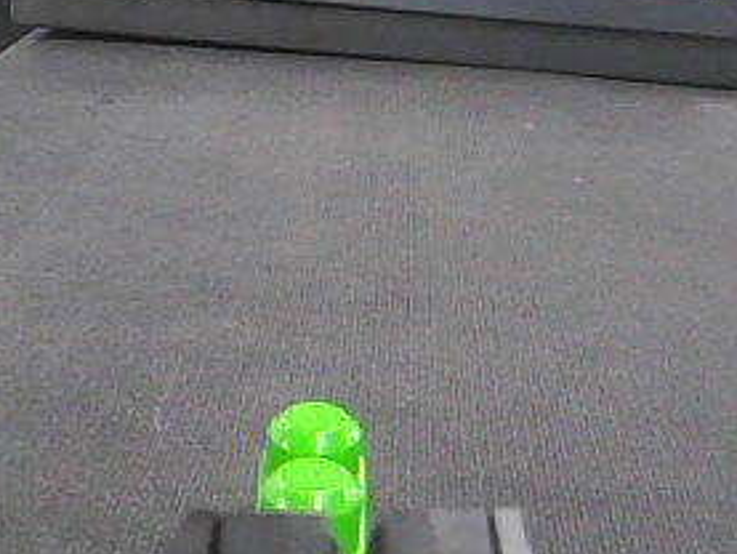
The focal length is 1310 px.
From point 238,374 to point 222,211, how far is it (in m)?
0.20

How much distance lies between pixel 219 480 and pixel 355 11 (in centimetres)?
71.1

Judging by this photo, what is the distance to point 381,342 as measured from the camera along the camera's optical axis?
22.12 inches

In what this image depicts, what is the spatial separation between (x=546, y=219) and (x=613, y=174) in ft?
0.36

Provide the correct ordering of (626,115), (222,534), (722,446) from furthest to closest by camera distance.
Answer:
(626,115) → (722,446) → (222,534)

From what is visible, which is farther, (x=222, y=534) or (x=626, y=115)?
(x=626, y=115)

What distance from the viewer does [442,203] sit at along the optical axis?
745mm

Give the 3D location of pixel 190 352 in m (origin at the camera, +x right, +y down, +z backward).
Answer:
(-0.073, 0.031, -0.537)

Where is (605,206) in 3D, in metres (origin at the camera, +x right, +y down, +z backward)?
(0.136, -0.041, -0.760)

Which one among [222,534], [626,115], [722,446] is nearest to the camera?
[222,534]

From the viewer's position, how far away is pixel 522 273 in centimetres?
65.1

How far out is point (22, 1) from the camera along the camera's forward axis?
42.90 inches

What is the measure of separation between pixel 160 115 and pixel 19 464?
18.56 inches

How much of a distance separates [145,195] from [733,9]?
0.56m

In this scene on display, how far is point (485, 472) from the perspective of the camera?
46.4cm

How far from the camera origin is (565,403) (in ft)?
1.70

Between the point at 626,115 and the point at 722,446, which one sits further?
the point at 626,115

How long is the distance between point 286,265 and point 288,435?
27.1 cm

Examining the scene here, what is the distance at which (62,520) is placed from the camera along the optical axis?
0.42 m

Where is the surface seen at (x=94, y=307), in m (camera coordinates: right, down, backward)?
(-0.120, 0.013, -0.574)

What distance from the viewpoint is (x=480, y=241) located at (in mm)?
690

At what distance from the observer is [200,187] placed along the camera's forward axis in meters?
0.74
